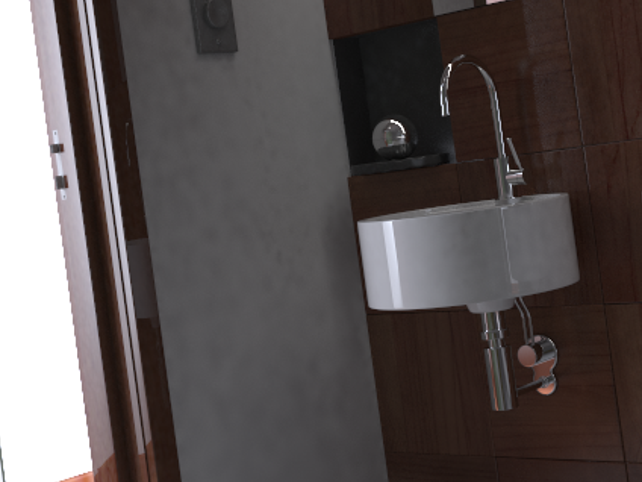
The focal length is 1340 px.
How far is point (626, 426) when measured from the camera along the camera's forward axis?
2671 mm

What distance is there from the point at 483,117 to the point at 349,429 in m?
0.77

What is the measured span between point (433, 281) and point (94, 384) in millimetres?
713

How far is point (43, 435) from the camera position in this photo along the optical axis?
433 centimetres

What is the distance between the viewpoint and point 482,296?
2.41 m

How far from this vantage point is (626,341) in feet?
8.68

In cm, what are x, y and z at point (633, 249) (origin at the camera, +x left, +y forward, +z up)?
(-61, 261, -2)

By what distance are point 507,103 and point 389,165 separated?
11.4 inches

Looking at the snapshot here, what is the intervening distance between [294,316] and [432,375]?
1.11 ft

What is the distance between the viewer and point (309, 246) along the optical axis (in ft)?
9.75

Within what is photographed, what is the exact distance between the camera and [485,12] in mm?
2765

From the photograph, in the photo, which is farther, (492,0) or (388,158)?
(388,158)

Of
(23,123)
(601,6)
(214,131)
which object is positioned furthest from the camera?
(23,123)

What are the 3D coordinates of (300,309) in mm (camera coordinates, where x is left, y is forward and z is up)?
(44, 2937, -149)

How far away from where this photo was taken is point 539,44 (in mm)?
2687

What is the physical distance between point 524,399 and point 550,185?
0.46m

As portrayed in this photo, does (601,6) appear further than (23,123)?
No

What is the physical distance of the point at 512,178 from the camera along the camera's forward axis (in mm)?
2696

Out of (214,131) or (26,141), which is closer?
(214,131)

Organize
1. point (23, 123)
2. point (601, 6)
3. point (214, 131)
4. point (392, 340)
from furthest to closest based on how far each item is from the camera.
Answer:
point (23, 123)
point (392, 340)
point (214, 131)
point (601, 6)

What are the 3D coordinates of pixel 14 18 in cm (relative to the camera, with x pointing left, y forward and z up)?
(99, 434, 72)

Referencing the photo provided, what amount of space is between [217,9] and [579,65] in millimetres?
755

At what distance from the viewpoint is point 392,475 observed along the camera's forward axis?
122 inches
